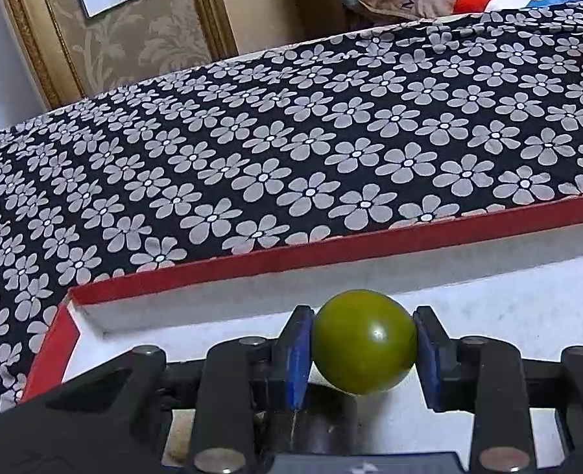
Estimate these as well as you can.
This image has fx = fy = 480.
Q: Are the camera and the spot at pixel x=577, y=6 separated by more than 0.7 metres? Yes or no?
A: no
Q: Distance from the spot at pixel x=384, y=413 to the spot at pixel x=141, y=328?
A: 0.124 metres
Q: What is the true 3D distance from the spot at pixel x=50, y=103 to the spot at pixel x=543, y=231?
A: 0.851 metres
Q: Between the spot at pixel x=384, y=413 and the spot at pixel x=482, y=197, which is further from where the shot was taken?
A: the spot at pixel x=482, y=197
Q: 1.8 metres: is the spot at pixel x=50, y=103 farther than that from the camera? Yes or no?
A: no
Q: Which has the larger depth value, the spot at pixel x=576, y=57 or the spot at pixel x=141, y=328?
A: the spot at pixel x=576, y=57
